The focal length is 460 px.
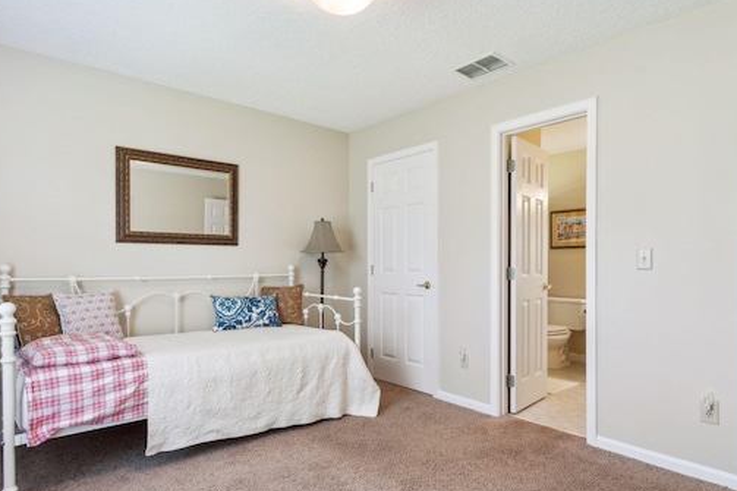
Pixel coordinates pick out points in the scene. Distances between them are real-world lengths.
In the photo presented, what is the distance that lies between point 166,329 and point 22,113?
155 centimetres

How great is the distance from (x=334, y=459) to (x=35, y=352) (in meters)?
1.49

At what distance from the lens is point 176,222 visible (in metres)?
3.34

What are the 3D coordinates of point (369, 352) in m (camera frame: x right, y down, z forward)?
(0.01, 0.97, 4.09)

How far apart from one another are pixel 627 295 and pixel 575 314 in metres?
2.33

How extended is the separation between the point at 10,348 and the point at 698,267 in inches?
122

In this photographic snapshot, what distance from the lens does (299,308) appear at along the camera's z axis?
3.62 metres

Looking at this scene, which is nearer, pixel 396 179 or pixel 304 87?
pixel 304 87

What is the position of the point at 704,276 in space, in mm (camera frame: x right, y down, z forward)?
(1590, 148, 2151)

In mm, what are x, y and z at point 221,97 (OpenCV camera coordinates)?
(-1085, -1089, 3504)

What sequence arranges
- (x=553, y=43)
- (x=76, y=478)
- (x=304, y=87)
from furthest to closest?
1. (x=304, y=87)
2. (x=553, y=43)
3. (x=76, y=478)

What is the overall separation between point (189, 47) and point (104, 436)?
233 cm

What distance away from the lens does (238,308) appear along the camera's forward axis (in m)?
3.27

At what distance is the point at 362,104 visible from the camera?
361cm

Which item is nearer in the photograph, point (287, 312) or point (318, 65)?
point (318, 65)

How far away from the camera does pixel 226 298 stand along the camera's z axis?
3.32 metres

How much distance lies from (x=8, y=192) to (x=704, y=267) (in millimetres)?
3710

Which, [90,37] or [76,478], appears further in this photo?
[90,37]

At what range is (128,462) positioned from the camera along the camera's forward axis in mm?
2352

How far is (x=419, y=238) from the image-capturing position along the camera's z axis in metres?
3.63

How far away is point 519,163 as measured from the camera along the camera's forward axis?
3.15 m

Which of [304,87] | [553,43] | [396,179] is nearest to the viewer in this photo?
[553,43]

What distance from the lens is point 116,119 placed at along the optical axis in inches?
121
